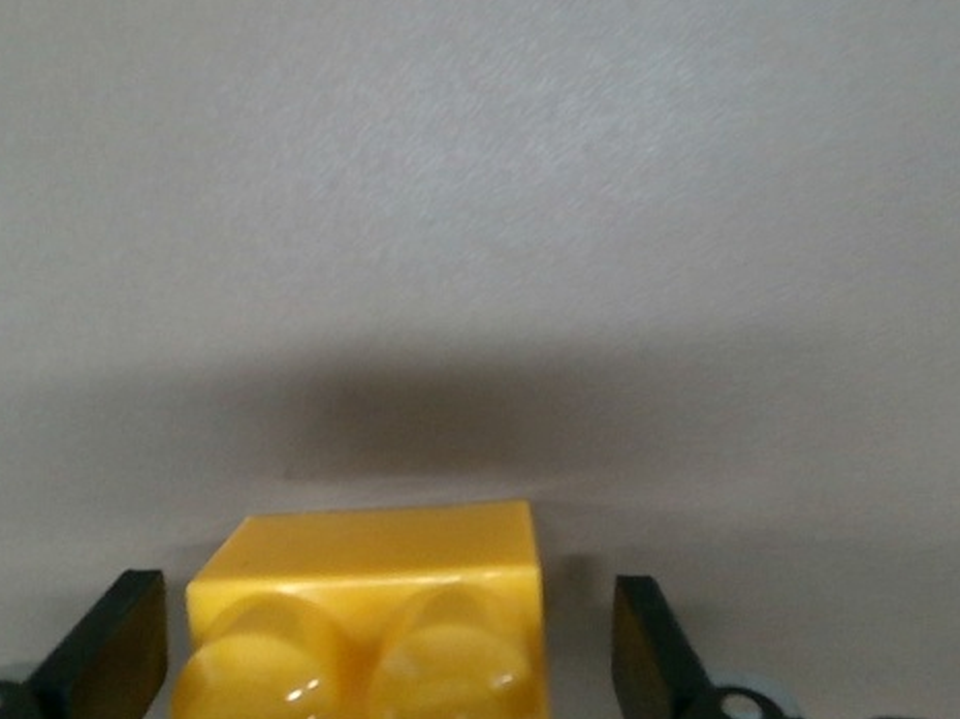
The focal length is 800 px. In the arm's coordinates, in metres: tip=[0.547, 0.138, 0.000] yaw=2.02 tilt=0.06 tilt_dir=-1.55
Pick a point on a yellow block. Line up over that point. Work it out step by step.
Yellow block: pixel (382, 629)
Going straight down, the gripper lands at: (391, 594)
Error right in the picture ≈ 0.003 m
Error up in the picture ≈ 0.008 m (as if seen from straight overhead; perspective puts the point's pixel below the landing spot)
Picture right, in the arm's axes = (cos(yaw), sin(yaw)) = (cos(2.02), sin(2.02)) = (-0.434, 0.901)
Picture up, in the arm's axes = (-sin(yaw), cos(yaw)) = (-0.901, -0.434)
Move = error right × picture right + error up × picture up = 0.003 × (-0.434, 0.901) + 0.008 × (-0.901, -0.434) = (-0.009, -0.001) m
Target = tip + move = (0.547, 0.138) + (-0.009, -0.001) = (0.538, 0.137) m
Distance to move = √((-0.009)² + (-0.001)²) = 0.009 m
Lined up already (within 0.02 m)? 0.009 < 0.02, so yes
